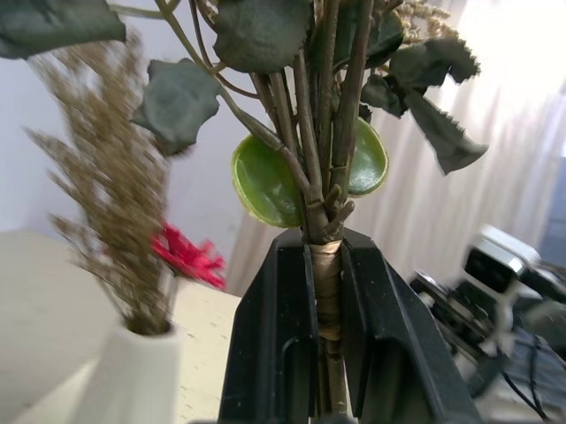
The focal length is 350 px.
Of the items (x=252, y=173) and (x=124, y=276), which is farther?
(x=124, y=276)

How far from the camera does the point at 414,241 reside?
1061 mm

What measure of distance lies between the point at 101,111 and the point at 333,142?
0.151 metres

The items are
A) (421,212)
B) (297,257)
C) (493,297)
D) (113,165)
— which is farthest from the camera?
(421,212)

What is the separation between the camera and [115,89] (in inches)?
7.10

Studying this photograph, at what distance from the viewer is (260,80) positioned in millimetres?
81

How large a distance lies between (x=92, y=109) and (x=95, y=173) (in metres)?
0.033

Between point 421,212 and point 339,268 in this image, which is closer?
point 339,268

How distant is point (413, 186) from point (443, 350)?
1.049 meters

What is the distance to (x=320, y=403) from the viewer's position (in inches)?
3.37

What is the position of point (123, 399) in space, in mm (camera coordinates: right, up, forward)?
(-93, -107, 200)

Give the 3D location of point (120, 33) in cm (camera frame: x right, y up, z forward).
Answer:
(-4.5, 5.1, 9.6)

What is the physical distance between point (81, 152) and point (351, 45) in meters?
0.159

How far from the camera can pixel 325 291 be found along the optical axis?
8.3cm

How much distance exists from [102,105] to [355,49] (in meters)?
0.153

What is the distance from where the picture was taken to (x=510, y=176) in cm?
108.4

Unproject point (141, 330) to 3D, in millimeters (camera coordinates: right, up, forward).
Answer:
(-85, -70, 210)

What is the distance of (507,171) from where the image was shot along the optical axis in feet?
3.545

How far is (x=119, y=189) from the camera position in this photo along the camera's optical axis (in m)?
0.189

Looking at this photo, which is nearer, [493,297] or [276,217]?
[276,217]

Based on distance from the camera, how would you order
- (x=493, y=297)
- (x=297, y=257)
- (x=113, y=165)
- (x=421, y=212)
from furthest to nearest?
1. (x=421, y=212)
2. (x=493, y=297)
3. (x=113, y=165)
4. (x=297, y=257)

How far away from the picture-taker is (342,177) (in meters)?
0.082
